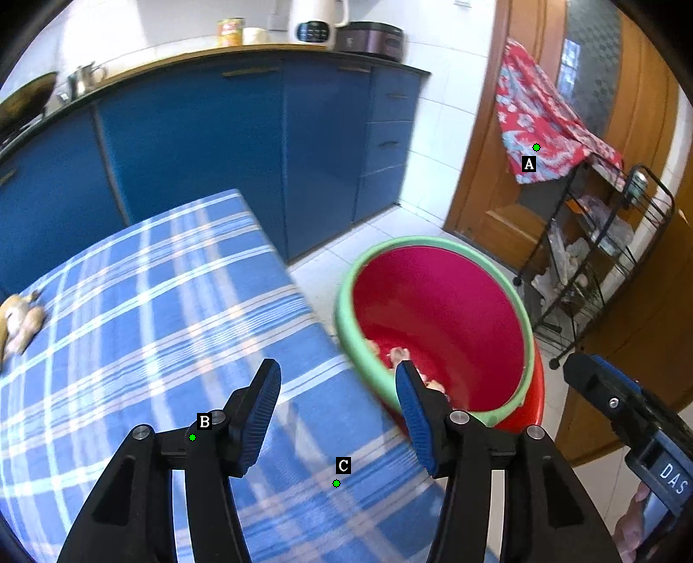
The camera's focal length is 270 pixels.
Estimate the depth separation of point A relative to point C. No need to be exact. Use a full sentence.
Subtracting the depth of point C from that of point A gives 0.54 meters.

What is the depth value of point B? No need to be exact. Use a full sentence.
Looking through the camera, point B is about 0.06 meters away.

